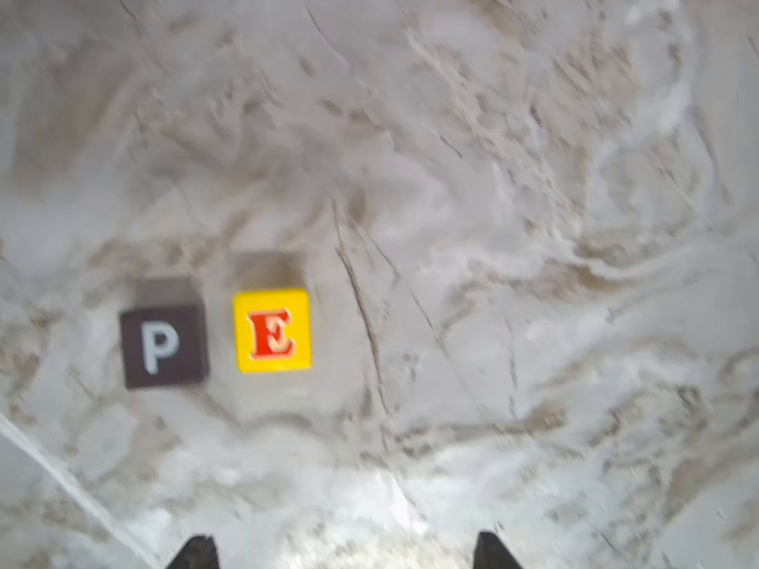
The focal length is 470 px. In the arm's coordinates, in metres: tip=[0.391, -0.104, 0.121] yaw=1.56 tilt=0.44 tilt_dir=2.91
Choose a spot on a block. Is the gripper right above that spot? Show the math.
Block: at (273, 342)
Where the gripper would land: (322, 403)
Error right in the image: about -0.019 m
Error up in the image: about 0.028 m
Image right, in the arm's axes = (cos(yaw), sin(yaw)) = (cos(1.56), sin(1.56)) = (0.011, 1.000)
Image up, in the arm's axes = (-sin(yaw), cos(yaw)) = (-1.000, 0.011)
Move = error right * image right + error up * image up = -0.019 * (0.011, 1.000) + 0.028 * (-1.000, 0.011) = (-0.028, -0.019) m
New position = tip + move = (0.391, -0.104) + (-0.028, -0.019) = (0.363, -0.123) m
Distance to move = sqrt((-0.028)^2 + (-0.019)^2) = 0.034 m
Lined up (within 0.02 m)? 0.034 >= 0.02, so no
